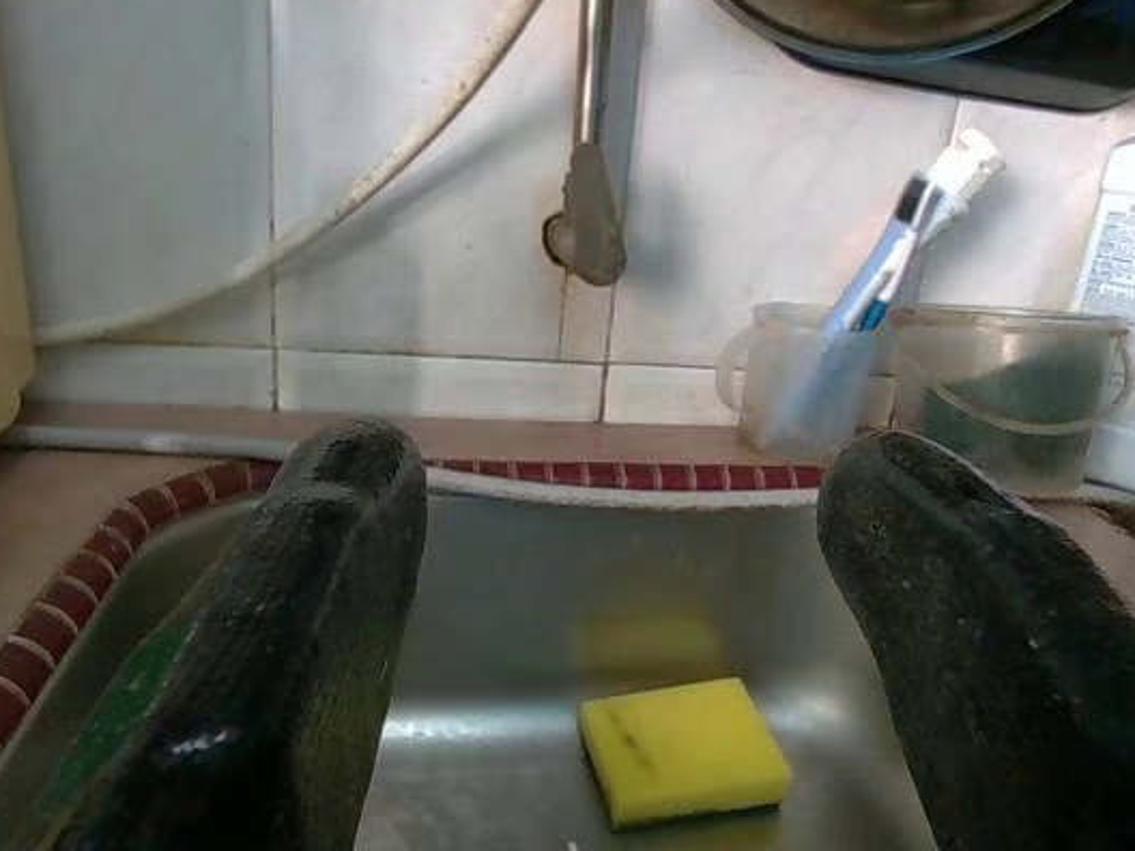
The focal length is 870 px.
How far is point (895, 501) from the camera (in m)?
0.089
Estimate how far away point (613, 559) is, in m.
0.461
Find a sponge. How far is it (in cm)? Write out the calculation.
Location: (686, 748)
Edge pixels: (590, 766), (775, 740)
Apparent size = sqrt((775 - 590)^2 + (766 - 740)^2) = 187 px
Physical size ≈ 10.0 cm
Depth = focal length * physical size / apparent size = 870 * 10.0 / 187 = 46.5 cm
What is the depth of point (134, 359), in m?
0.473
